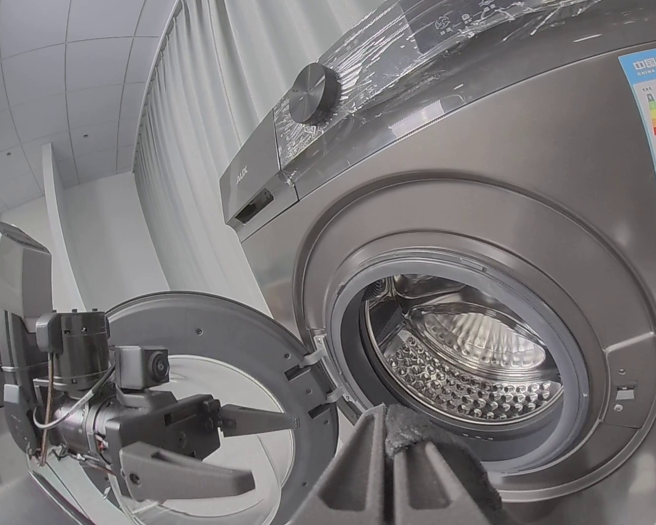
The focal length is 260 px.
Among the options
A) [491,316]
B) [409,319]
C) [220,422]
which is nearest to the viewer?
[220,422]

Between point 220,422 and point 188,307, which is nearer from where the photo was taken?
point 220,422

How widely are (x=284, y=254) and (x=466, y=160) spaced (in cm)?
27.3

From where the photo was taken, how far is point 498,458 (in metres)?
0.228

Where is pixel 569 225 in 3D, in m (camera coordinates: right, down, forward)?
(0.156, -0.027, 0.123)

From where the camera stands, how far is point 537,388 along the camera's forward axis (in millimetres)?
383

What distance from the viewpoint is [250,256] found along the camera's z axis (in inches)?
17.94

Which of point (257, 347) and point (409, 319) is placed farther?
point (409, 319)

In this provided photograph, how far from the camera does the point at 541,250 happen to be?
0.477 ft

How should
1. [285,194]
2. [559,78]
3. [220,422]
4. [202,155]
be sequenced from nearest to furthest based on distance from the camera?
[559,78]
[220,422]
[285,194]
[202,155]

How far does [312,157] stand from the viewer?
0.855 feet

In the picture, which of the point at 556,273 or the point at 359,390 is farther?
the point at 359,390

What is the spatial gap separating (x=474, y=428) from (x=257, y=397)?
0.341 m

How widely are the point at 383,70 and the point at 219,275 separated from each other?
1978 mm

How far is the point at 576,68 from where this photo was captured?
0.085m

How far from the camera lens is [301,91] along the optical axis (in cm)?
23.0

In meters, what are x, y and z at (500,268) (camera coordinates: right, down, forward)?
(0.134, 0.004, 0.174)

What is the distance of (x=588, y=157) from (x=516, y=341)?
479 millimetres

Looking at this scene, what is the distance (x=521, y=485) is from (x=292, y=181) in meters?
0.483

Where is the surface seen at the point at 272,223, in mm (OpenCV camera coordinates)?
(-78, -54, 364)

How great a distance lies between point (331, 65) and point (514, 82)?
0.540 ft

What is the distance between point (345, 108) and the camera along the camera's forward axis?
20.6 cm

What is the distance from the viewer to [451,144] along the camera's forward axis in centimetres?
16.3
